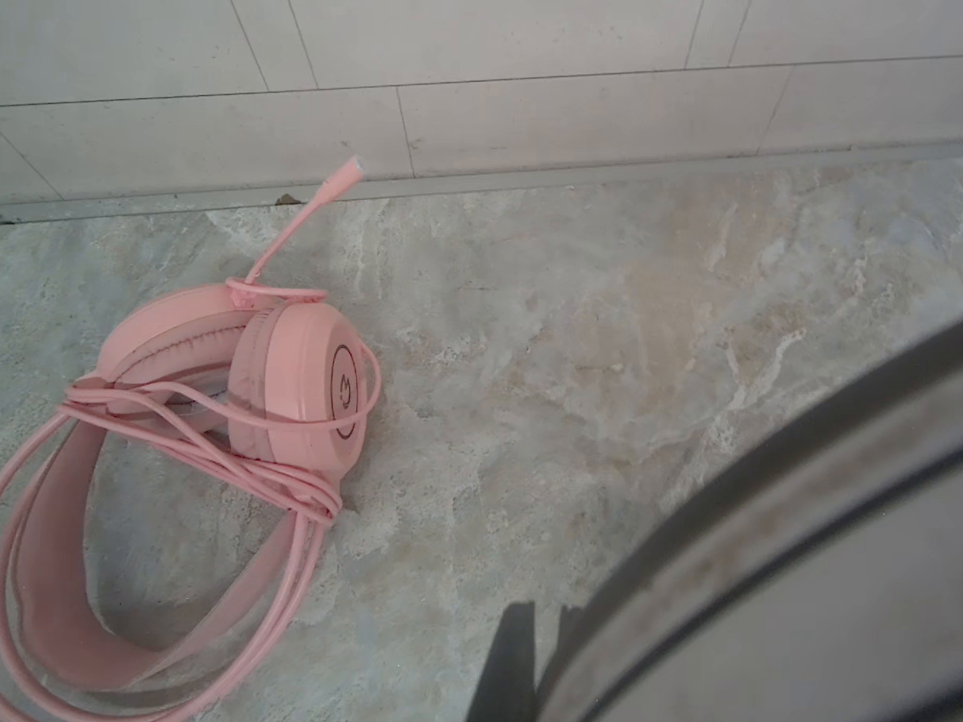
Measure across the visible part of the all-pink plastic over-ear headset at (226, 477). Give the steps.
Real size ≈ 15.1 cm
Opposite edges: (94, 371), (319, 552)
Size in the image = √((319 − 94)² + (552 − 371)²) = 289 px
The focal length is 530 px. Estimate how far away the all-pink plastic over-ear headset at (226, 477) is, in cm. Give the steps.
Distance from the camera = focal length × real size / size in the image = 530 × 15.1 / 289 = 27.7 cm
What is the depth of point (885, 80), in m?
0.474
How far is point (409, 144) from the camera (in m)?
0.470
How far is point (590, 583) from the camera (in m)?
0.316
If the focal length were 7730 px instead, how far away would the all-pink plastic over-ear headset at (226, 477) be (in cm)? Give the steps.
Distance from the camera = focal length × real size / size in the image = 7730 × 15.1 / 289 = 403.9 cm
